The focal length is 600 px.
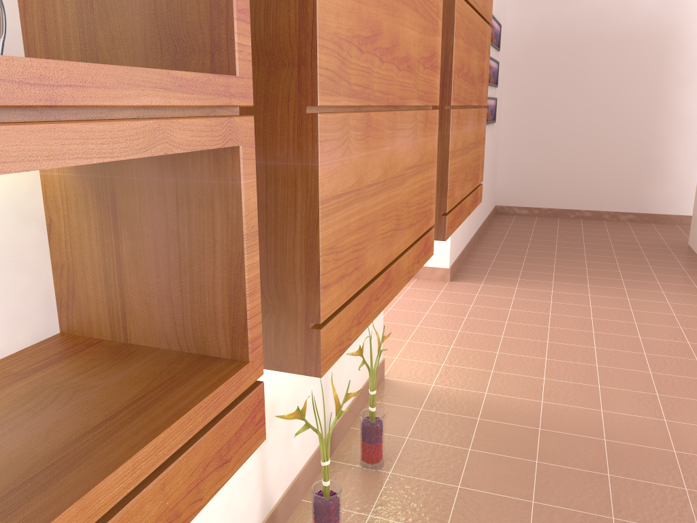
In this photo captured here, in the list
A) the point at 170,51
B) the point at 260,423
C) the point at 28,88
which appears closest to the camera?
the point at 28,88

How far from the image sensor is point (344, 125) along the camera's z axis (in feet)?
3.27

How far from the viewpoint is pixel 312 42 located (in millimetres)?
868

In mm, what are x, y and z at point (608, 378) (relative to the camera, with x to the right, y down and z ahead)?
(1211, 548, 2815)

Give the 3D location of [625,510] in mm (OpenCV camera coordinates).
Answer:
(874, 784, 1903)

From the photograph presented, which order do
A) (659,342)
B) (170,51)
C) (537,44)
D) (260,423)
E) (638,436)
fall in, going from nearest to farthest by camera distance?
(170,51)
(260,423)
(638,436)
(659,342)
(537,44)

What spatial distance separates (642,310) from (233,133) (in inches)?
145

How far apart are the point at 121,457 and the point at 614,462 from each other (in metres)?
2.06

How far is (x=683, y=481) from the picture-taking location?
205cm

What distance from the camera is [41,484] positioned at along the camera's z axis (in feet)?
1.67

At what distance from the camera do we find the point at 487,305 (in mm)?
3851

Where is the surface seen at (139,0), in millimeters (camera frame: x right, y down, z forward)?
(-236, -295, 683)

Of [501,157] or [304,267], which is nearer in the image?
[304,267]

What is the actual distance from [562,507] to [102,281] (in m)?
1.68

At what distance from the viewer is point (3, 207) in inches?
29.3

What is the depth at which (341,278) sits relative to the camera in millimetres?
1046

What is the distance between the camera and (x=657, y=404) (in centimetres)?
257

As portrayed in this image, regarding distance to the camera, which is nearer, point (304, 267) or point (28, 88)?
point (28, 88)

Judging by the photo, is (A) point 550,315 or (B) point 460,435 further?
(A) point 550,315

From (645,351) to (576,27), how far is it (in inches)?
175

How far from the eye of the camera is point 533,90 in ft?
21.8

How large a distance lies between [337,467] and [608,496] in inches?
35.4

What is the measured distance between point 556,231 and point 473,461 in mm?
4374
